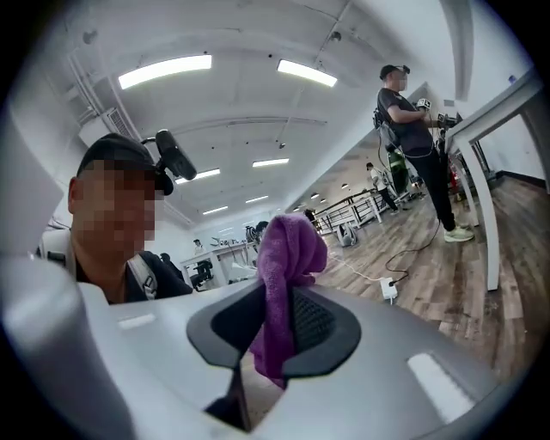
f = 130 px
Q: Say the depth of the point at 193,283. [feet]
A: That's 7 ft.
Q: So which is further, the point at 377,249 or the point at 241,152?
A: It would be the point at 241,152.
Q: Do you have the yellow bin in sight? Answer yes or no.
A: no
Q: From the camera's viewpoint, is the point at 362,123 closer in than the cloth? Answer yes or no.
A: no
